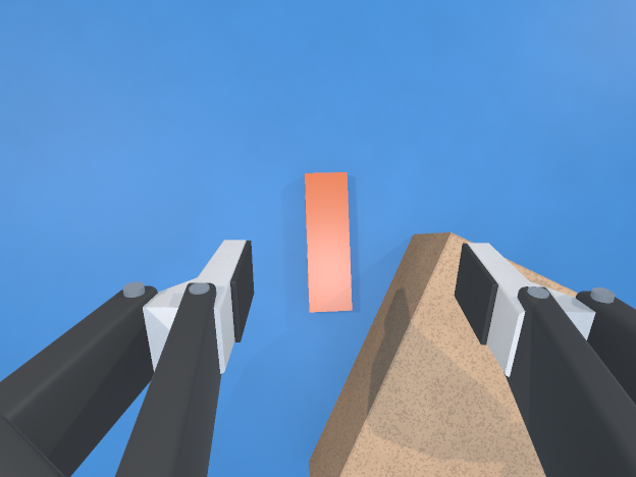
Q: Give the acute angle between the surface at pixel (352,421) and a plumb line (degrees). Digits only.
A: 0
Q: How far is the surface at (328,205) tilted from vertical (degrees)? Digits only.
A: 90
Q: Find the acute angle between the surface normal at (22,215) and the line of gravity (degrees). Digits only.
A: 0
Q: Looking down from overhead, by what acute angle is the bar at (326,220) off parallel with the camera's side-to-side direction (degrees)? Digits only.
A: 88
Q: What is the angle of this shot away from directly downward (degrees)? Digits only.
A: 3
